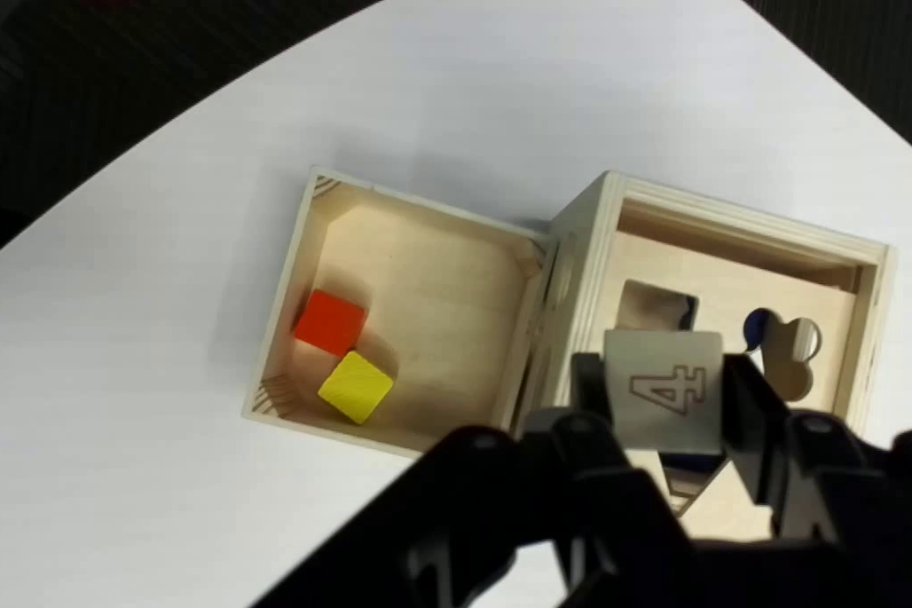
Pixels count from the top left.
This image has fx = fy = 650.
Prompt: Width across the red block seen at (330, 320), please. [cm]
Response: Best guess: 3.3 centimeters.

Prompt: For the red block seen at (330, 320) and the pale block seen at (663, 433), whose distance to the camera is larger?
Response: The red block is further away.

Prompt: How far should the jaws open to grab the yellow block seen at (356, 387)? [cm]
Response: 3.1 centimeters, roughly.

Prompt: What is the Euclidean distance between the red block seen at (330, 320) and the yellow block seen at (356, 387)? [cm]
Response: About 3.9 centimeters, straight-line.

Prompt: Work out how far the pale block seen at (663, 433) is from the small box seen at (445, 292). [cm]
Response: My estimate is 25.8 centimeters.

